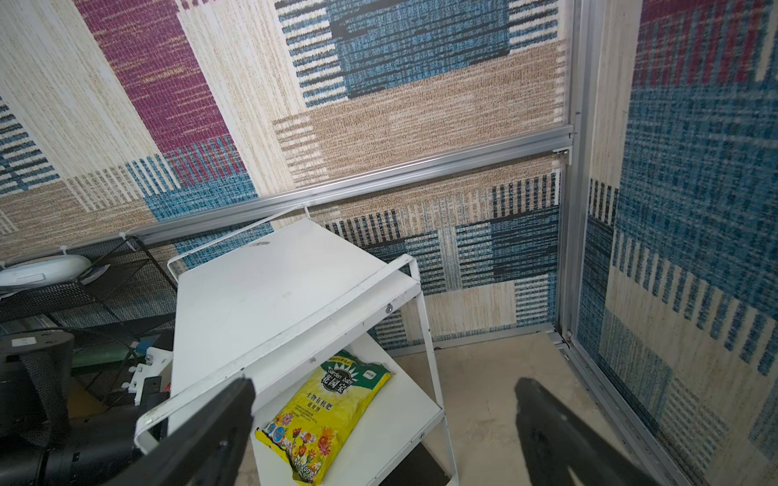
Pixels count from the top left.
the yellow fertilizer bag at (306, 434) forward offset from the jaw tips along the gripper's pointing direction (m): 0.122
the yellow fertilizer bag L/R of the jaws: left
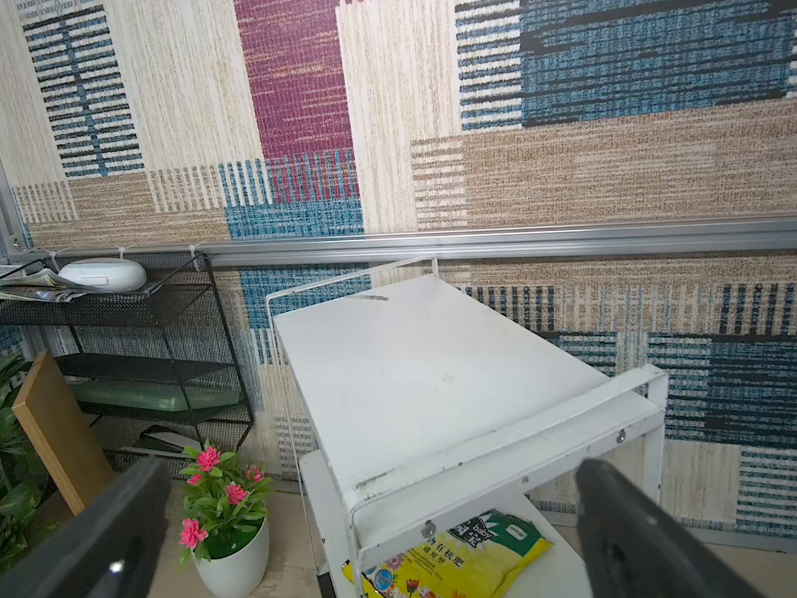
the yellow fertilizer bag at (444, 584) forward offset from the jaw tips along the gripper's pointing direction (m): 0.129
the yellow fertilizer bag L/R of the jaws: right
